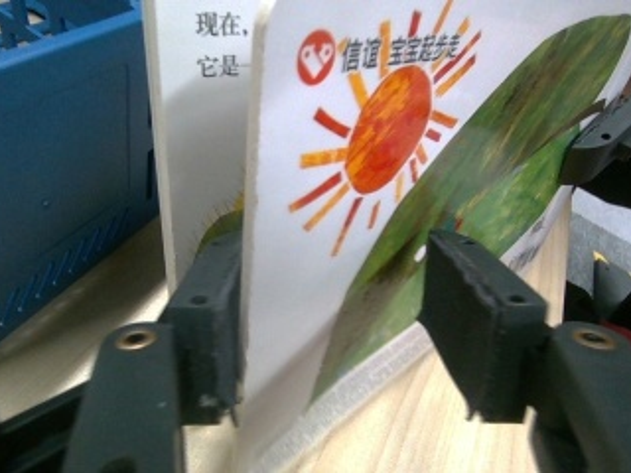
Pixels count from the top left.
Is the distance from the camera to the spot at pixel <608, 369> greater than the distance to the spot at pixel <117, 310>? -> no
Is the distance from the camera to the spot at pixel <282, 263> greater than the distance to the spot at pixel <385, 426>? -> no
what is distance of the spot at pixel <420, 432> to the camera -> 0.160 m
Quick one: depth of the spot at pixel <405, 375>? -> 0.173 m
